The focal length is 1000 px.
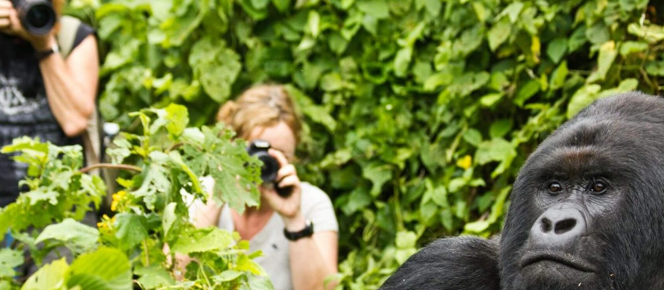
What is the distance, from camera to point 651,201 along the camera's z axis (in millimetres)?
2357

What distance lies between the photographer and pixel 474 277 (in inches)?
105

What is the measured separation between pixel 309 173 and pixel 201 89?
0.73 m

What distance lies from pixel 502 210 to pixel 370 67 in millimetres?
1110

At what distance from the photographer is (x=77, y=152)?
2820mm

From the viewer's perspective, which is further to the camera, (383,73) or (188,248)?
(383,73)

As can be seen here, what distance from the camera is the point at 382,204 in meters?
4.69

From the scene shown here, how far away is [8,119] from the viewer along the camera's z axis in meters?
4.04

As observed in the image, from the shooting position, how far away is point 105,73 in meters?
5.70

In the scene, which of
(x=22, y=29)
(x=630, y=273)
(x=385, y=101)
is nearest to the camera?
(x=630, y=273)

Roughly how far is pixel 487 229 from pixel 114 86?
2.38 meters

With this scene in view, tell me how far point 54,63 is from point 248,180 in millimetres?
1488

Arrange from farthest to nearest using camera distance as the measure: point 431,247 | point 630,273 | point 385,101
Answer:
point 385,101 → point 431,247 → point 630,273

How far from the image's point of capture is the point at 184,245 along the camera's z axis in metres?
2.62

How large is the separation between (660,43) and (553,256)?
1.93 m

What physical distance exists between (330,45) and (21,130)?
1.61m

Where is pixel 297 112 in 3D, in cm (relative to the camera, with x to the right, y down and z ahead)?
(-14, -14, 408)

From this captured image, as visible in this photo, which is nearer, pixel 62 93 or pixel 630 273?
pixel 630 273

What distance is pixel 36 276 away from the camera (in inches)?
63.5

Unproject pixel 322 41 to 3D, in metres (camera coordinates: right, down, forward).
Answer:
(-0.05, -0.52, 5.02)

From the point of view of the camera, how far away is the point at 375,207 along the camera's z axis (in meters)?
4.86

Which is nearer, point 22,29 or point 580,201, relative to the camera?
point 580,201

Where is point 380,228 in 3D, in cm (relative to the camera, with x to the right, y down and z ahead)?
(23, 40, 477)
